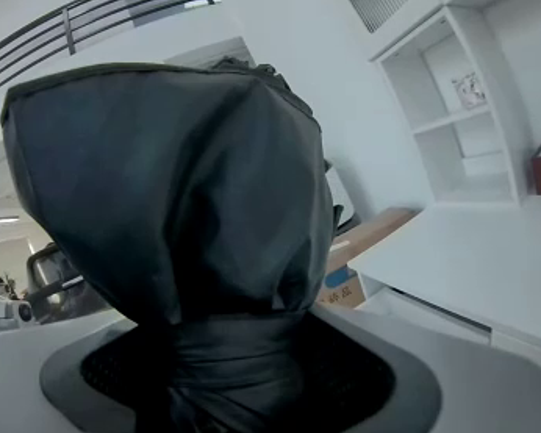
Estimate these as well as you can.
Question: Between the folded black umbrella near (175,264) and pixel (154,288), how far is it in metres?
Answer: 0.010

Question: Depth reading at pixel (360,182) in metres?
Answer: 1.395

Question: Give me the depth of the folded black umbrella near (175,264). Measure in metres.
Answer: 0.072

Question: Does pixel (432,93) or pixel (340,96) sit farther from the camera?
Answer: pixel (340,96)

